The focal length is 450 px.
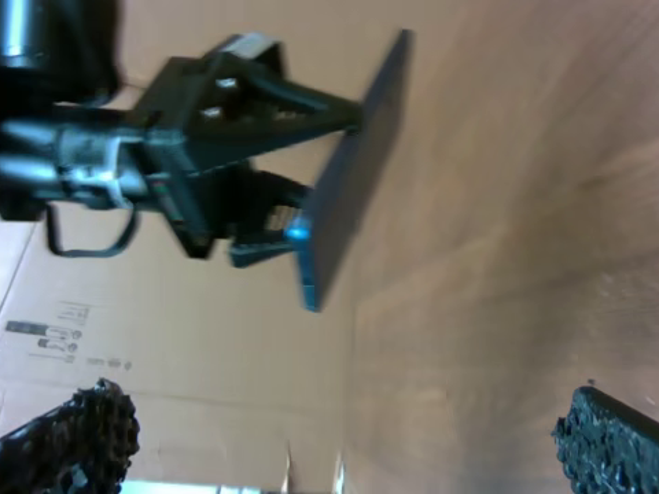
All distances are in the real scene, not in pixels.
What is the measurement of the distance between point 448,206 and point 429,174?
9.9 cm

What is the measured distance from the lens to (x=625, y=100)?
0.291 meters

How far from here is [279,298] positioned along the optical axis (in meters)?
0.965

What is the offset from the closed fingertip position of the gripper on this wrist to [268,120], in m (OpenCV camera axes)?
(-0.032, -0.090, 0.102)

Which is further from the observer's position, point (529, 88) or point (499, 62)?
point (499, 62)

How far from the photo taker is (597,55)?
0.323 meters

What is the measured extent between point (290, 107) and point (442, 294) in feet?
1.256

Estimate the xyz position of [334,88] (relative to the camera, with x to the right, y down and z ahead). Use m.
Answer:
(0.010, -0.305, 0.854)

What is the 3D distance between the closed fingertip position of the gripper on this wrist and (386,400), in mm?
632

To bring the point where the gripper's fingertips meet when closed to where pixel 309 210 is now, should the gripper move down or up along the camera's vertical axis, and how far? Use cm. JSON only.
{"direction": "up", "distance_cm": 4.9}

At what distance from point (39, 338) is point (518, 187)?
88.8cm

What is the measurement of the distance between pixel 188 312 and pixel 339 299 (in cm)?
31.6

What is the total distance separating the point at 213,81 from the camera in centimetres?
20.7

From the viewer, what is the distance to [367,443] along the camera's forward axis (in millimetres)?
751

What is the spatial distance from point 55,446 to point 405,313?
0.608 metres

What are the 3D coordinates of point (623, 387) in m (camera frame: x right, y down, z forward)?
(0.181, 0.086, 0.262)

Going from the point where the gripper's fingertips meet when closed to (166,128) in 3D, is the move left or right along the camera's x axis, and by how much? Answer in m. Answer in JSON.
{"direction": "left", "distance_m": 0.072}

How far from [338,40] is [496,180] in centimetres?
43.1

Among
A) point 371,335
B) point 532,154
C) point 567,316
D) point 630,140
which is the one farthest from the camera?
point 371,335

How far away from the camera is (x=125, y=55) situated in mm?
885

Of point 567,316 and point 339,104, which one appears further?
point 567,316

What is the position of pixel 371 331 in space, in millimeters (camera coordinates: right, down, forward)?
(79, 157, 827)

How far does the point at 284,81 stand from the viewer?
0.211 metres

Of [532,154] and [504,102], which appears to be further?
[504,102]

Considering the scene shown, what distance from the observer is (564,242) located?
0.333m

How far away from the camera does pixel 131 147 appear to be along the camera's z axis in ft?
0.650

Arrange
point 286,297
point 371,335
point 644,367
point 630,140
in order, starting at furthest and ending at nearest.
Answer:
point 286,297 → point 371,335 → point 630,140 → point 644,367
